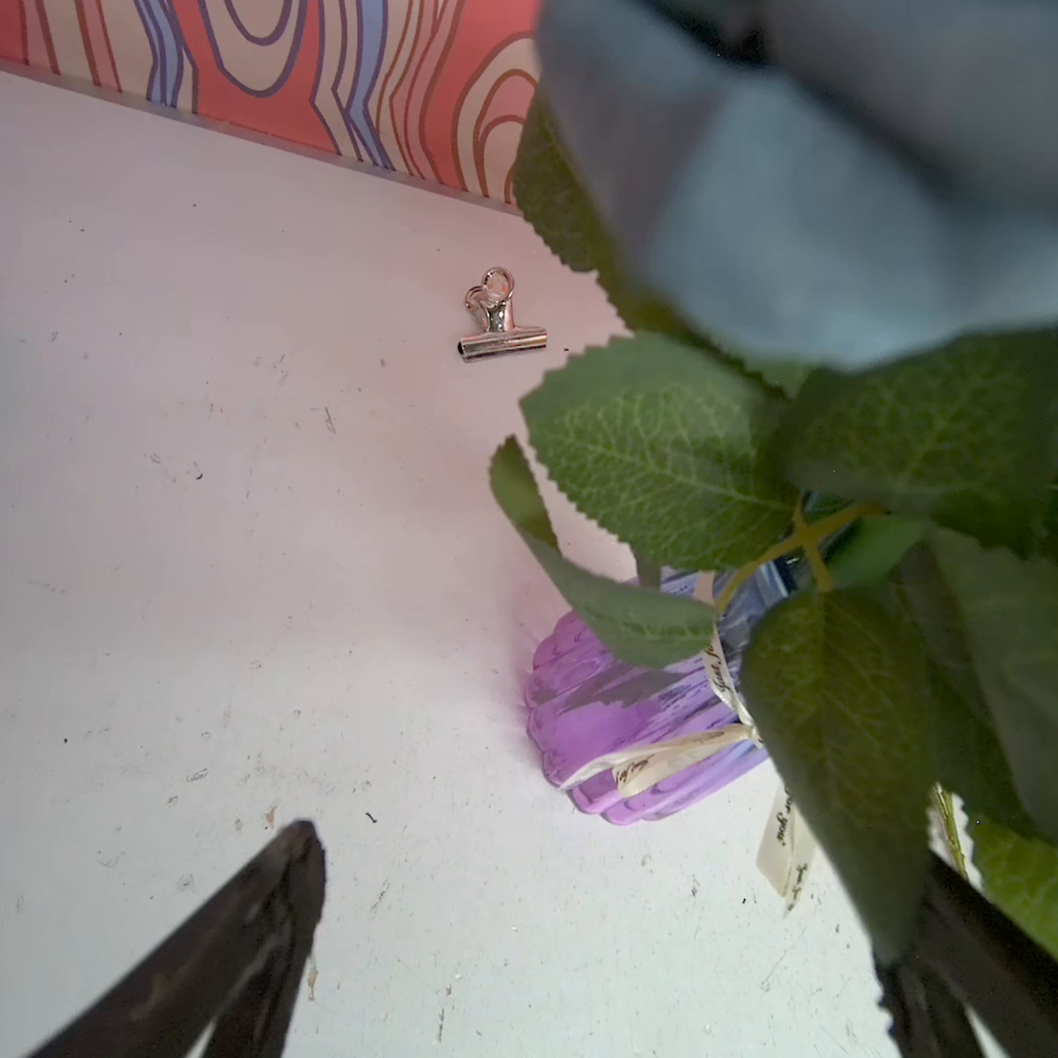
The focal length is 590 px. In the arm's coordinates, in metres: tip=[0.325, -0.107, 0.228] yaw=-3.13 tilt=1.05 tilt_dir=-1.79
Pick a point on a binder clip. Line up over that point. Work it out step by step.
Binder clip: pixel (502, 320)
Where the gripper would land: (407, 880)
Error right in the image: about 0.015 m
Error up in the image: about 0.324 m
Image right, in the arm's axes = (cos(yaw), sin(yaw)) = (cos(-3.13), sin(-3.13)) = (-1.000, -0.012)
Image up, in the arm's axes = (-sin(yaw), cos(yaw)) = (0.012, -1.000)
Move = error right * image right + error up * image up = 0.015 * (-1.000, -0.012) + 0.324 * (0.012, -1.000) = (-0.011, -0.324) m
New position = tip + move = (0.325, -0.107) + (-0.011, -0.324) = (0.314, -0.431) m
Length of the move = sqrt((-0.011)^2 + (-0.324)^2) = 0.324 m
Lined up to begin with (within 0.02 m)? 0.324 >= 0.02, so no
